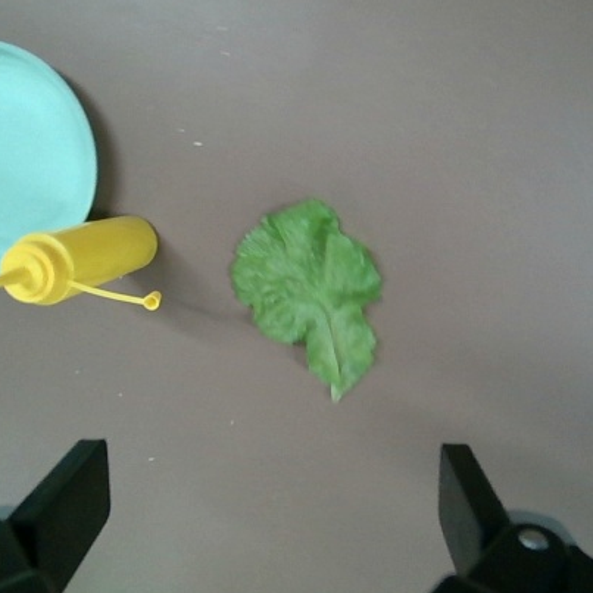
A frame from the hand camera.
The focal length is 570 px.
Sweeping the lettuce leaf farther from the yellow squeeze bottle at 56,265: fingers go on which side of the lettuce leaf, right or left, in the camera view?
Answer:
Left
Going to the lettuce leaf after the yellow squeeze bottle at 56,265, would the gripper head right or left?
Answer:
Right
